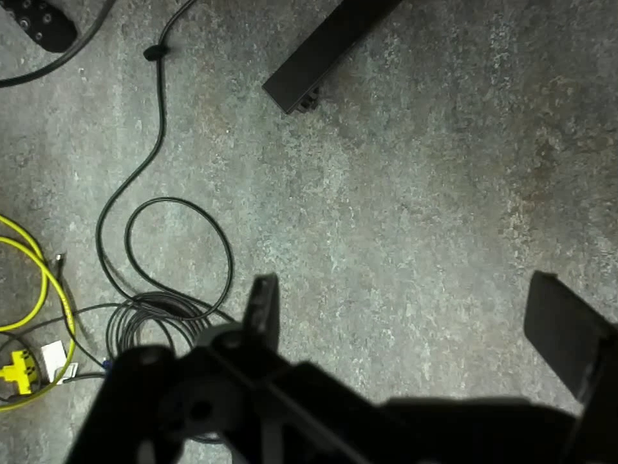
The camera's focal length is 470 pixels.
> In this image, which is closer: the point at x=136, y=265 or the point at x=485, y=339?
Looks like the point at x=485, y=339.
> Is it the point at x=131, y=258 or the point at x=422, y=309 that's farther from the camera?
The point at x=131, y=258 is farther.
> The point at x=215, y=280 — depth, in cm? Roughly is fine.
Estimated at 100 centimeters.
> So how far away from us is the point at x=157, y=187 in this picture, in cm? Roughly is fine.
That's 102 centimeters.
